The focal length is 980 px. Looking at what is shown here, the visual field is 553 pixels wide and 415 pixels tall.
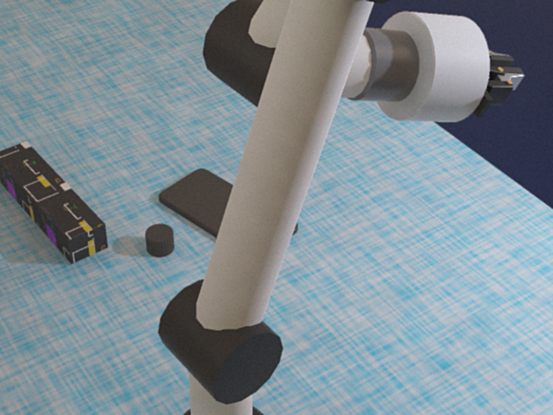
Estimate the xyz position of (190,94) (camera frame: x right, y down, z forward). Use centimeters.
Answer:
(-11.1, -14.5, 126.5)

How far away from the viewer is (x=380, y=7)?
301.4cm

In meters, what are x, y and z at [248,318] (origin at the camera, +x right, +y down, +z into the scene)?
(-0.020, 0.080, 0.705)

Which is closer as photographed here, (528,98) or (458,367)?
(458,367)

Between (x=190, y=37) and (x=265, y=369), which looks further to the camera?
(x=190, y=37)

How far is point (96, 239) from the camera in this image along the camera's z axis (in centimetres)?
102.1

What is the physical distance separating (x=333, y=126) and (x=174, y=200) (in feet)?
0.80

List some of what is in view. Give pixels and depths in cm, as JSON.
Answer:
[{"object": "cap", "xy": [160, 240], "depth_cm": 101.7}]

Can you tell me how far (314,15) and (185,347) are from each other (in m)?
0.26

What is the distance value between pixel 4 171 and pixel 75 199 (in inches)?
3.94

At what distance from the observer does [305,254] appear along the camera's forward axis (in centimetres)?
103.8

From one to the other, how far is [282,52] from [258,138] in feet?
0.20

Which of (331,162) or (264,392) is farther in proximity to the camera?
(331,162)

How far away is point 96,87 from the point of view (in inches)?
50.12

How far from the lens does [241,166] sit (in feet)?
2.20

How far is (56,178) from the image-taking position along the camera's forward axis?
3.517ft

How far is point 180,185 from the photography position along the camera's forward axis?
3.640 feet

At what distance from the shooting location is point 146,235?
102.3cm
